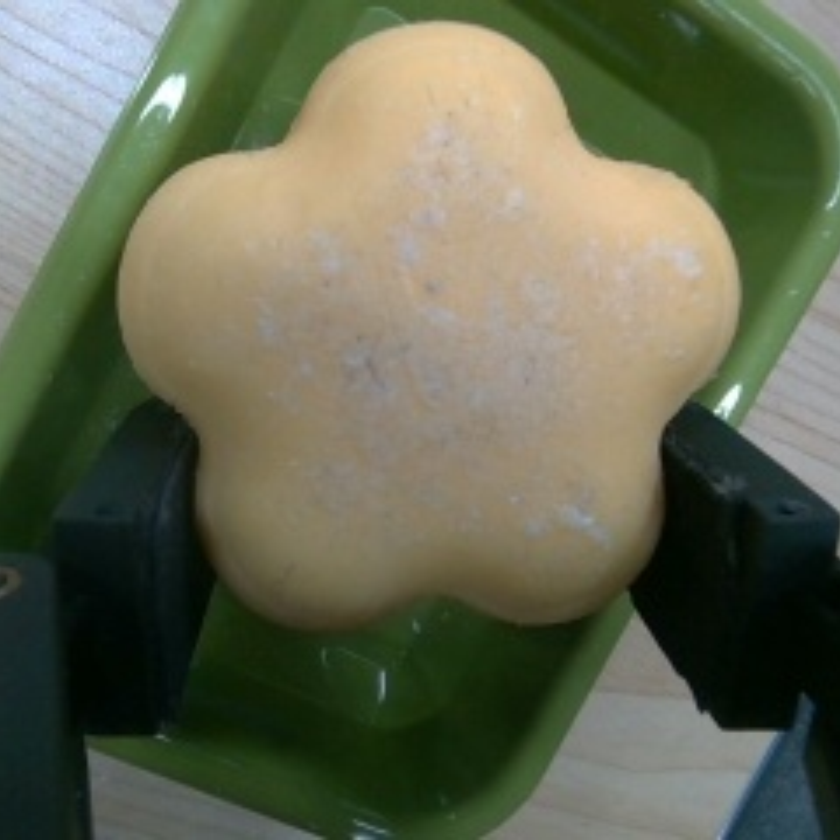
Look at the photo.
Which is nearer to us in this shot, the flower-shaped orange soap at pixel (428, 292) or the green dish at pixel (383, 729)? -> flower-shaped orange soap
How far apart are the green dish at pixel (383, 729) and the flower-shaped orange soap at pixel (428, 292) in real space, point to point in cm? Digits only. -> 8.8
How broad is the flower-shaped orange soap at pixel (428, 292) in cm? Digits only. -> 5.8
